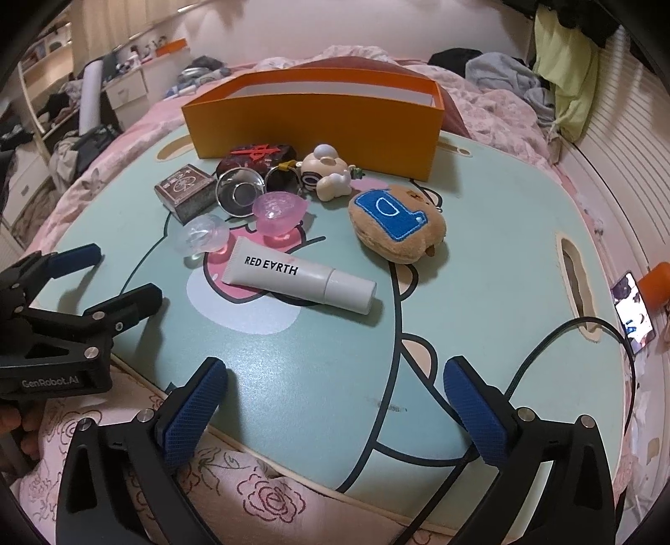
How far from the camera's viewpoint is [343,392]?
0.351 ft

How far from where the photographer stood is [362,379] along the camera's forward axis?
0.110 meters

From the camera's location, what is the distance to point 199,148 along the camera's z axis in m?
0.217

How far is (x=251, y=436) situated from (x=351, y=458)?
0.044 metres

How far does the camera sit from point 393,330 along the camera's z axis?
0.405 ft

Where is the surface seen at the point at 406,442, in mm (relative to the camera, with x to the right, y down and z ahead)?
(31, 68, 93)

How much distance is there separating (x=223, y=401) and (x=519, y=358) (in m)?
0.153

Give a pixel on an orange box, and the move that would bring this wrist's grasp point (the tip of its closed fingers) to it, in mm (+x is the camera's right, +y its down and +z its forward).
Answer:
(318, 130), offset (-13, -158, 48)

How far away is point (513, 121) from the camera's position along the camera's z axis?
502 mm

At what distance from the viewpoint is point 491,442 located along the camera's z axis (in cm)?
6.0

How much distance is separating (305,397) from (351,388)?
2.1 cm

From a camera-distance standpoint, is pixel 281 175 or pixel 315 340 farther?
pixel 281 175

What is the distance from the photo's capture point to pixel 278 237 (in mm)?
159

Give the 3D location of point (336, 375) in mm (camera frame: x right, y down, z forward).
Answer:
(1, 41, 112)

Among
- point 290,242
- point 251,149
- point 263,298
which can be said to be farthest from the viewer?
point 251,149

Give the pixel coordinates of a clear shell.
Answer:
(201, 233)

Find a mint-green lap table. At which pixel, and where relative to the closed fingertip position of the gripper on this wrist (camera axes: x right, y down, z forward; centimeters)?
[482, 268], offset (9.3, -4.7, 1.5)

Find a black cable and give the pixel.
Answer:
(542, 345)

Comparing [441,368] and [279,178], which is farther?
[279,178]

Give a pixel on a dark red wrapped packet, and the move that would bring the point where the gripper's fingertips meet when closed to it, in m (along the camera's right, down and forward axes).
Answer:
(256,155), offset (-0.060, -0.135, 0.043)

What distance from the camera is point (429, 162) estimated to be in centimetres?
17.6

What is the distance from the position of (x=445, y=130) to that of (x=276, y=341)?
316mm

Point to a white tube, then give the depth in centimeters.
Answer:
[300,279], 12.3 centimeters
